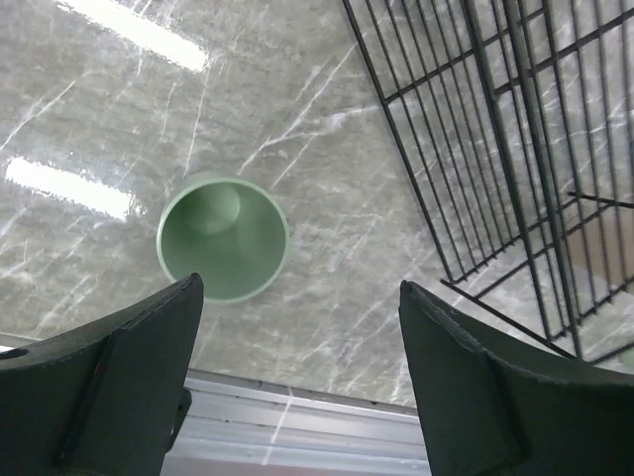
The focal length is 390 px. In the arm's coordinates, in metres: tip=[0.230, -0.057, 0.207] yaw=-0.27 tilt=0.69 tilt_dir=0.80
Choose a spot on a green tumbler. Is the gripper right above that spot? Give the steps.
Green tumbler: at (223, 228)
Spot straight below the gripper: (223, 198)
Error right in the picture ~ -0.001 m
Error up in the picture ~ -0.026 m
Picture right, in the arm's axes = (cos(yaw), sin(yaw)) = (cos(-0.27), sin(-0.27)) = (0.964, -0.267)
Picture up, in the arm's axes = (-sin(yaw), cos(yaw)) = (0.267, 0.964)
Move = error right * picture right + error up * picture up = -0.001 * (0.964, -0.267) + (-0.026) * (0.267, 0.964) = (-0.008, -0.025) m
Goal = tip + move = (0.230, -0.057) + (-0.008, -0.025) = (0.222, -0.082) m
Length of the move = sqrt((-0.008)**2 + (-0.025)**2) = 0.026 m
Lined up (within 0.02 m)? 0.026 >= 0.02, so no
